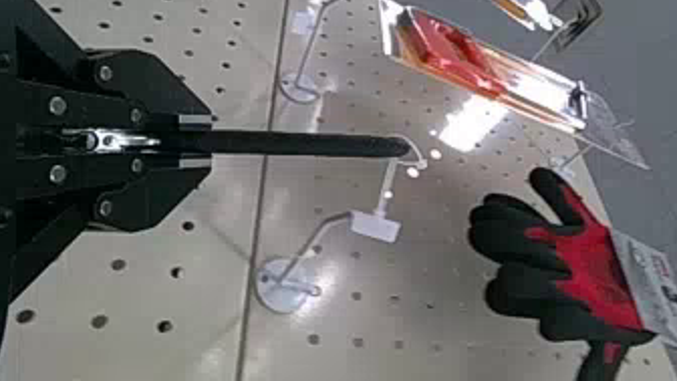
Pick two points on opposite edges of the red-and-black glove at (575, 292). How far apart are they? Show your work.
Real size: about 13.3 cm
Endpoints: (484, 201), (628, 345)
Size in the image = sqrt((628 - 484)^2 + (345 - 201)^2) = 204 px
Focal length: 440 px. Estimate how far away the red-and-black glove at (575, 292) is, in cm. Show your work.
Depth = focal length * real size / size in the image = 440 * 13.3 / 204 = 28.7 cm
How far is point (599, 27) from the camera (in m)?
1.73
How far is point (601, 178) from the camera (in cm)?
156.0
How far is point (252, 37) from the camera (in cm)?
38.4
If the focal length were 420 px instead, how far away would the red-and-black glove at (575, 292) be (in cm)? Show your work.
Depth = focal length * real size / size in the image = 420 * 13.3 / 204 = 27.4 cm
